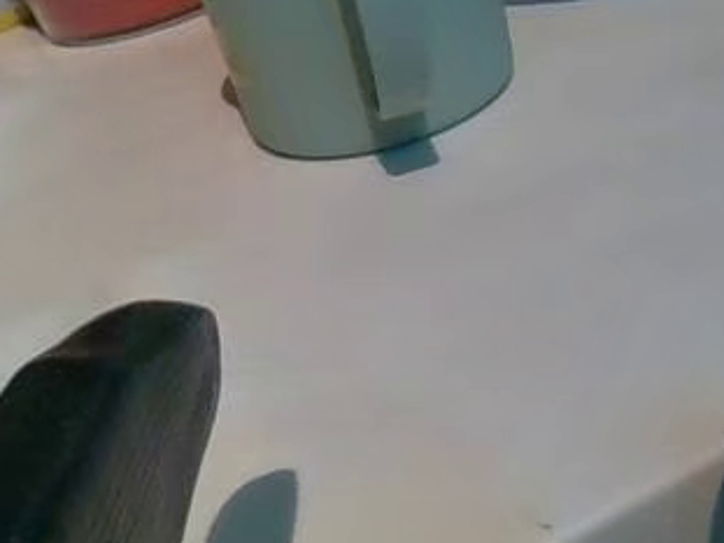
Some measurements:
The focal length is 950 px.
the depth at the surface at x=217, y=248?
roughly 0.226 m
How far from the surface at x=217, y=248 is the surface at x=678, y=332?
roughly 0.112 m
So how far away from us is the surface at x=515, y=50 in this picture?
roughly 0.281 m
